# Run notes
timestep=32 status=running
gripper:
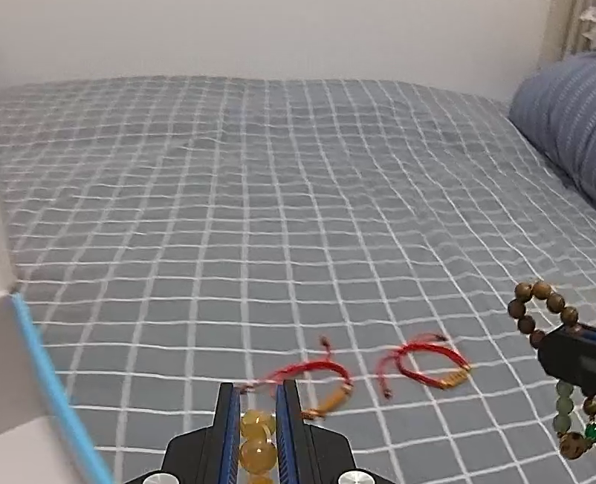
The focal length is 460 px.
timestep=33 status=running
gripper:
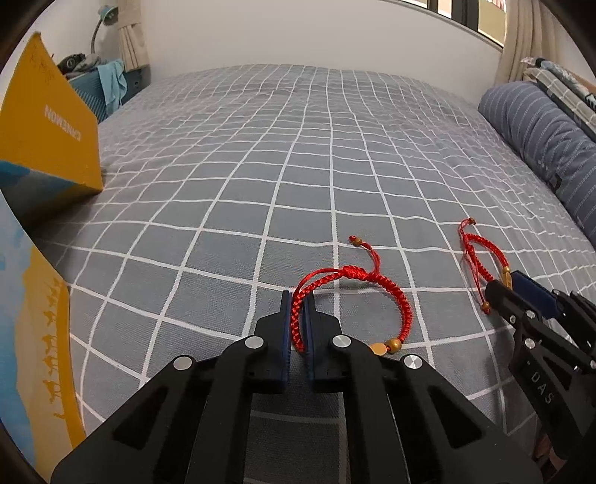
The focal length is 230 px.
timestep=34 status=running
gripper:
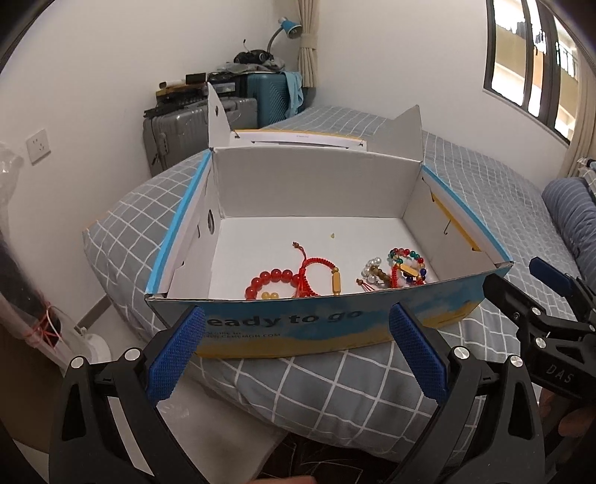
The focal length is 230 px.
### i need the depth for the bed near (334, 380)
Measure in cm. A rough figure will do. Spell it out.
Twenty centimetres

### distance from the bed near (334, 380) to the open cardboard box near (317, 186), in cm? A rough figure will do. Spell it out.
Twenty-seven centimetres

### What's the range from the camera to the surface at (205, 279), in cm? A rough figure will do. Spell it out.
Twenty-five centimetres

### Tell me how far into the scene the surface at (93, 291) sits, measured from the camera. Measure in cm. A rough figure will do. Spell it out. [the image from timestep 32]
Forty-five centimetres

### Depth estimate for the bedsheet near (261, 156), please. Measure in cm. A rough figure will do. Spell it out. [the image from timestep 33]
Twenty-six centimetres

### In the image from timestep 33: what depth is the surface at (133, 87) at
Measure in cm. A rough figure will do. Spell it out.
Sixty-seven centimetres

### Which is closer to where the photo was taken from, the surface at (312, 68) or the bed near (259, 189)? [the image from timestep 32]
The bed near (259, 189)

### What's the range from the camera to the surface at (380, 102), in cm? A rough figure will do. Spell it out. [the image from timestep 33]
Fifty-two centimetres

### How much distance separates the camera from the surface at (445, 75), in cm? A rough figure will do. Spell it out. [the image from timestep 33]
Sixty-three centimetres

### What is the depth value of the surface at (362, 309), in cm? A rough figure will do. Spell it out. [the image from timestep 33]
Twelve centimetres

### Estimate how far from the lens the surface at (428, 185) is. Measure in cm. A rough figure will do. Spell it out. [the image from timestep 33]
Twenty-three centimetres

